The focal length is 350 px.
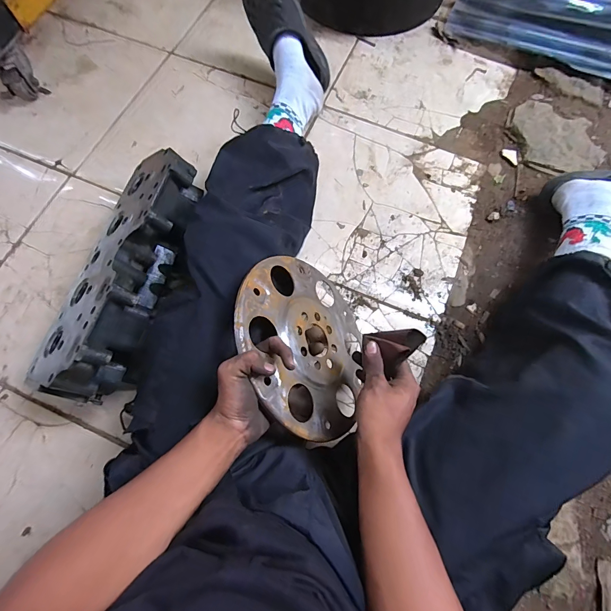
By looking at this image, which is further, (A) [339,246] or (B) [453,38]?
(B) [453,38]

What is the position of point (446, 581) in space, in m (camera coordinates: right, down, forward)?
(0.134, 0.264, 0.333)

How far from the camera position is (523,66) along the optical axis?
0.859 metres

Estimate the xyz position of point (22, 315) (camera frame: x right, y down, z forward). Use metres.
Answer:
(-0.518, 0.019, 0.638)

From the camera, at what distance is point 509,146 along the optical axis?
78.4 cm

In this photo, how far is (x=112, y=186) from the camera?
0.746 m

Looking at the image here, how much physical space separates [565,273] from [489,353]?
16.4 centimetres

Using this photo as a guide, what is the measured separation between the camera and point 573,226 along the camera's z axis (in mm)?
621

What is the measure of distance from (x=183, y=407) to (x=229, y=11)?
989 mm

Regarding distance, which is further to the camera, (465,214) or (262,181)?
(465,214)

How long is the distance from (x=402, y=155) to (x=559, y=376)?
560 millimetres

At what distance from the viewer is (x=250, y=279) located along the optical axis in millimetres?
455

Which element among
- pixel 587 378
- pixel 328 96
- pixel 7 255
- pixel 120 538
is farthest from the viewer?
pixel 328 96

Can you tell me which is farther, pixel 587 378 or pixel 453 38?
pixel 453 38

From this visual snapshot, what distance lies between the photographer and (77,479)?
0.546 m

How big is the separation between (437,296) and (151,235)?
1.695 ft

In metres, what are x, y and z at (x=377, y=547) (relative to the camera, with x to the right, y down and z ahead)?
(0.072, 0.242, 0.349)

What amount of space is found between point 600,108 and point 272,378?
3.226ft

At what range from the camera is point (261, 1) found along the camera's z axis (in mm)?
705

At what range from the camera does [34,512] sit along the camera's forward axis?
1.731ft

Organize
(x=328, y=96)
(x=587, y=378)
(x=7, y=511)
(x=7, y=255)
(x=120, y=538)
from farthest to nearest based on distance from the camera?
(x=328, y=96) → (x=7, y=255) → (x=7, y=511) → (x=587, y=378) → (x=120, y=538)

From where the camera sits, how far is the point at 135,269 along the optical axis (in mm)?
549

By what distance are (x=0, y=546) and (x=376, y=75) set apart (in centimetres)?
115.4
